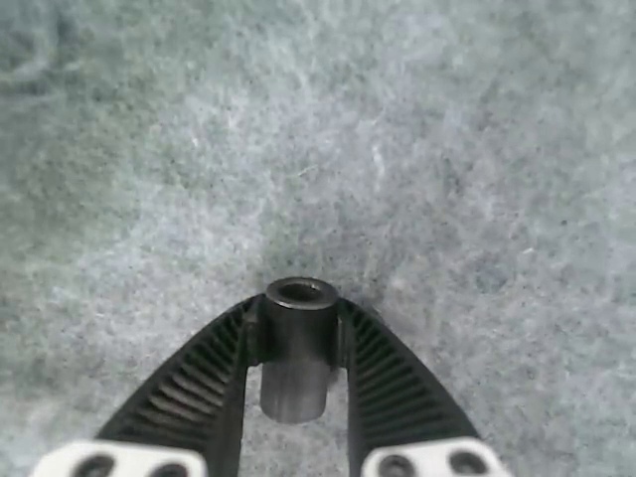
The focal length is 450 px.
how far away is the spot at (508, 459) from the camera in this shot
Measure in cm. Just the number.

13.8

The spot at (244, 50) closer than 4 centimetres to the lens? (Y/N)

N

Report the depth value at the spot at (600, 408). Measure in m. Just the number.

0.136

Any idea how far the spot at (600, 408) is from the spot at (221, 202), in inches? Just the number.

5.0

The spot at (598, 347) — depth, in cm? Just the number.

13.1

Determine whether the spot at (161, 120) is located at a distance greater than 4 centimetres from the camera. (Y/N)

Y

